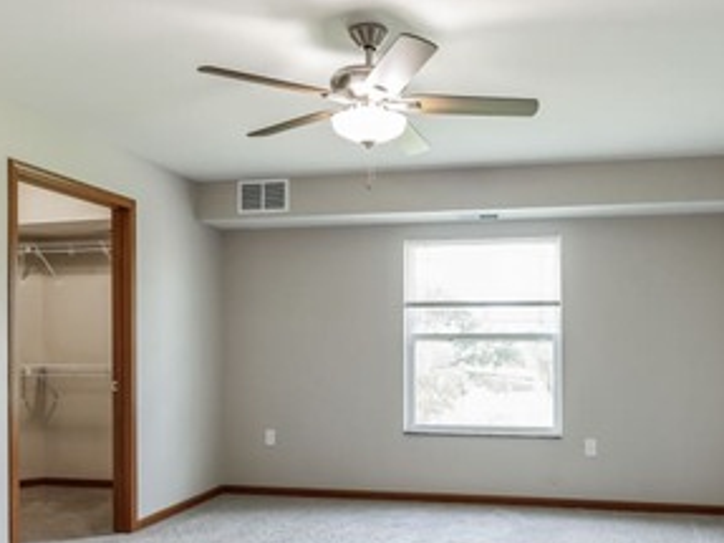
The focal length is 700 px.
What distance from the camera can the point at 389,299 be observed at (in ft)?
17.0

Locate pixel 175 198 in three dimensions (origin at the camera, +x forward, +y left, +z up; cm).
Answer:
(496, 124, 47)

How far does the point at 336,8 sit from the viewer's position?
2.53m

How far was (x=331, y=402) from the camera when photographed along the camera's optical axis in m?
5.24

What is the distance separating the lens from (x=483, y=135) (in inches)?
156

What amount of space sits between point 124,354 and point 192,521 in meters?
1.17

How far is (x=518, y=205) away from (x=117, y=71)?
2556mm

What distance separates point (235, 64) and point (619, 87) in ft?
5.58

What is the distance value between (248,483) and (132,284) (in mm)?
1881

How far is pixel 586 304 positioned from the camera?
15.6 ft

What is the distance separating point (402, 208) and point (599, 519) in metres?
2.46

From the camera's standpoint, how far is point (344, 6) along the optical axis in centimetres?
251

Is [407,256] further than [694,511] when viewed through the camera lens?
Yes

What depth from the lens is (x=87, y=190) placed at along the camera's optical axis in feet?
13.3

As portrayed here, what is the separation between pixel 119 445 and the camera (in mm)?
4333

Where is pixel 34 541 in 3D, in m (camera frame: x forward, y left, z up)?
(4.16, 1.91, -1.61)

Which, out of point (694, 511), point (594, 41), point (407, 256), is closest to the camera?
point (594, 41)

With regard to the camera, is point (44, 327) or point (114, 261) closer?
point (114, 261)

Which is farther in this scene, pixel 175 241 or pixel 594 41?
pixel 175 241

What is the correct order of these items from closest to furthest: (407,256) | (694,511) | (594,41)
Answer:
(594,41) < (694,511) < (407,256)

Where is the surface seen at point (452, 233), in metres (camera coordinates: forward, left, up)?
(5.11, -0.68, 0.26)

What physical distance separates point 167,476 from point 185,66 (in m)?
2.79

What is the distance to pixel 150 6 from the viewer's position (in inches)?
101
